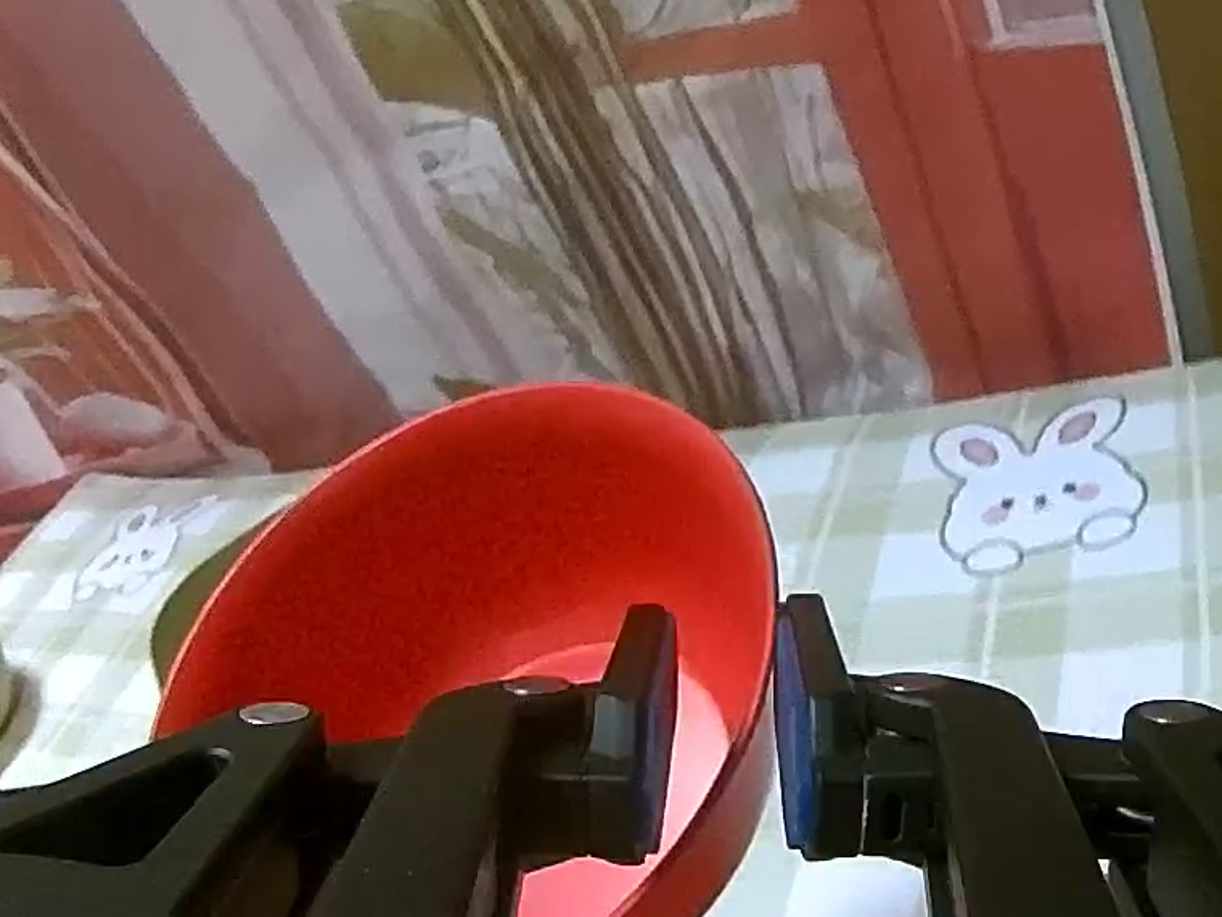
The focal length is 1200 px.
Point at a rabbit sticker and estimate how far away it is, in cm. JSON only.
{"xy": [1045, 497], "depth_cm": 40.2}
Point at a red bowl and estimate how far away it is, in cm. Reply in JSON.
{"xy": [492, 541], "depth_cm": 20.4}
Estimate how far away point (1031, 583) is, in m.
0.368
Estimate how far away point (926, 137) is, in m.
0.451
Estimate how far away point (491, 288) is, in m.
0.558
